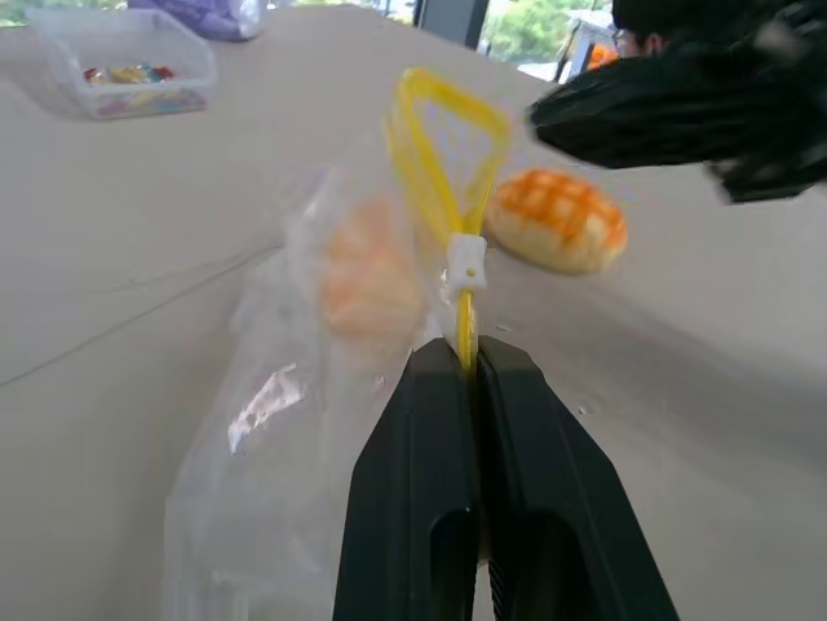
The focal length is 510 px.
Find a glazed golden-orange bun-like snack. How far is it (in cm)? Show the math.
Position in the image: (547, 216)
Endpoints: (542, 264), (576, 179)
Span in pixels = √((576 - 542)² + (264 - 179)²) = 92 px
Actual span ≈ 5.9 cm
Depth = focal length · actual span / span in pixels = 510 · 5.9 / 92 = 32.7 cm
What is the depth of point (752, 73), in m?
0.156
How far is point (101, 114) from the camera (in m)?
0.341
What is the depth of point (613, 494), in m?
0.061
